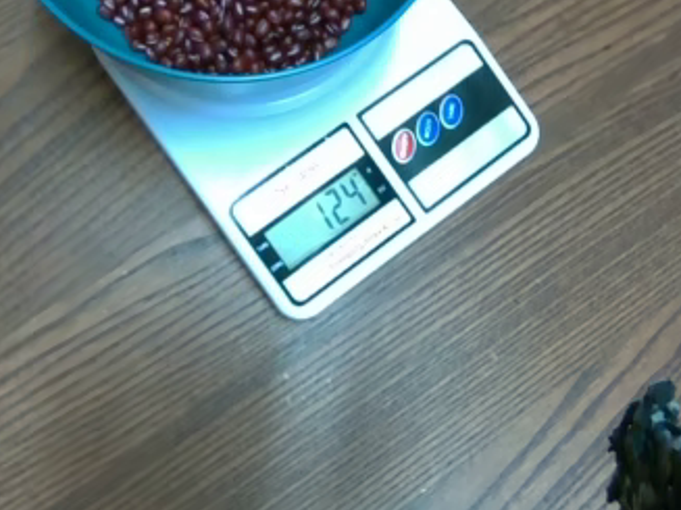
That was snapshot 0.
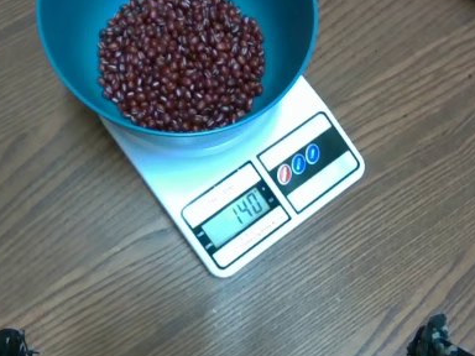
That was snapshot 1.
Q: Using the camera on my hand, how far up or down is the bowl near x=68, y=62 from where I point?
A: Up 0.046 metres
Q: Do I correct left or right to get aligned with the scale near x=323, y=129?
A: Right
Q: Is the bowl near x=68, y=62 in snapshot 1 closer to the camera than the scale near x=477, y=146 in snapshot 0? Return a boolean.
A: True
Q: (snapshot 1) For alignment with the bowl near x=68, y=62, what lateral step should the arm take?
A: Left 0.095 metres
